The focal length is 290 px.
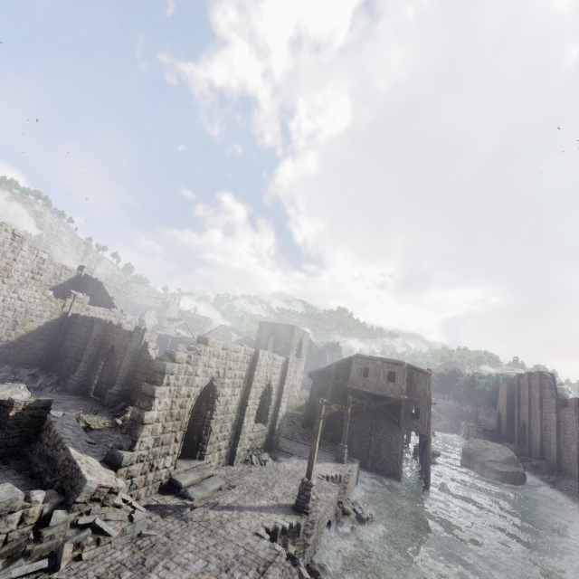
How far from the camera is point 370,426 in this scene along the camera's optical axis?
27.1 meters

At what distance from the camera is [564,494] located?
3119cm

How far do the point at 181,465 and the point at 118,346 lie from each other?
13525 mm

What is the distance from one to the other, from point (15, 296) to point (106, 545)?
76.5 feet

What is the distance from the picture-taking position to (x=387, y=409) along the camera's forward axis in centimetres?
2714

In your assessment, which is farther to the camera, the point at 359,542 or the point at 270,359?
the point at 270,359

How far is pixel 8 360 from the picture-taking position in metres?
22.9

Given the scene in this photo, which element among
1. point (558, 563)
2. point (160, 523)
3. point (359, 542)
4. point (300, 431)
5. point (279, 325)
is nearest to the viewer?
point (160, 523)

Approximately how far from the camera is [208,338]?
14.1 m

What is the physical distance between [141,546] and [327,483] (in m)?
11.3

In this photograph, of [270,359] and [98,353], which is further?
[98,353]

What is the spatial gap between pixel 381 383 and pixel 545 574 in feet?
45.4

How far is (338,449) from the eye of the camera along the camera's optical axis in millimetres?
22078

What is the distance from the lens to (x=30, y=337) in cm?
2408

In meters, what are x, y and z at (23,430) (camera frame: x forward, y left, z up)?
(11.22, 10.29, -5.45)

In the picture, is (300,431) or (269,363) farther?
(300,431)

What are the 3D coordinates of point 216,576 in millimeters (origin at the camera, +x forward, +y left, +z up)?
(8180, 2058, -8116)

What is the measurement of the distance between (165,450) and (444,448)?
48716 mm

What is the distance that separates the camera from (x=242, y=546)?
9.70m

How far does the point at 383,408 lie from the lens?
26547 mm

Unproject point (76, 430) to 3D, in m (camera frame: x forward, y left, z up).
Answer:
(11.66, 8.58, -5.66)

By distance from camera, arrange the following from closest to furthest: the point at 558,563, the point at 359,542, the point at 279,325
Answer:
the point at 359,542 < the point at 558,563 < the point at 279,325

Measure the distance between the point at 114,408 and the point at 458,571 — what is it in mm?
21954
